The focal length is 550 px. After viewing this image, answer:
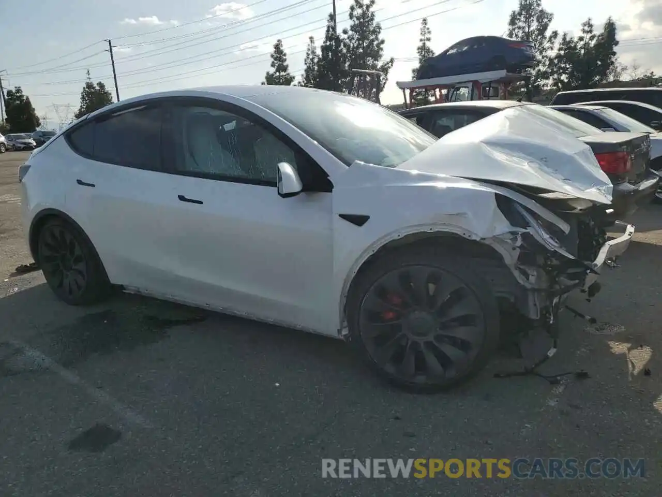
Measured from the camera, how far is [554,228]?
293cm

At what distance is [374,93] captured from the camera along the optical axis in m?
19.1

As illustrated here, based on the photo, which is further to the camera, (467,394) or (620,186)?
(620,186)

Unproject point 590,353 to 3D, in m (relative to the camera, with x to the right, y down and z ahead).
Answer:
(1.65, 0.67, 3.48)

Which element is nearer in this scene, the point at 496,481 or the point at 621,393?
the point at 496,481

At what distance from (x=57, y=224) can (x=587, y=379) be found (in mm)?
4008

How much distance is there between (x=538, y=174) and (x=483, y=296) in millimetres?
763

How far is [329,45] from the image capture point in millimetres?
44594

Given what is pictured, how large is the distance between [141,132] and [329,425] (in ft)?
8.39

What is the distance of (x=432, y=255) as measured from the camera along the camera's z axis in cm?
290

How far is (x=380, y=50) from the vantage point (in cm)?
5231

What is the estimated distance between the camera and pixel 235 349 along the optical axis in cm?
371

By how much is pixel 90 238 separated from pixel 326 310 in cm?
214

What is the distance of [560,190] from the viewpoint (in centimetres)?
288

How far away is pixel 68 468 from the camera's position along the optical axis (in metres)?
2.52

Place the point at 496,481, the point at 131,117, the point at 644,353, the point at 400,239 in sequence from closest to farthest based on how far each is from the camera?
the point at 496,481, the point at 400,239, the point at 644,353, the point at 131,117

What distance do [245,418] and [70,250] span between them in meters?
2.42

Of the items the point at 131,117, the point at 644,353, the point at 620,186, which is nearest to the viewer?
the point at 644,353

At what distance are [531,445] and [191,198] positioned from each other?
8.08 feet

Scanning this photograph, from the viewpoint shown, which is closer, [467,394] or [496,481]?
[496,481]

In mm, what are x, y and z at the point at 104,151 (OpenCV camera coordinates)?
(-1747, -749, 4238)

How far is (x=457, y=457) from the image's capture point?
2.51 m

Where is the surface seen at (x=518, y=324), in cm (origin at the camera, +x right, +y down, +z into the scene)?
(104, 42, 304)
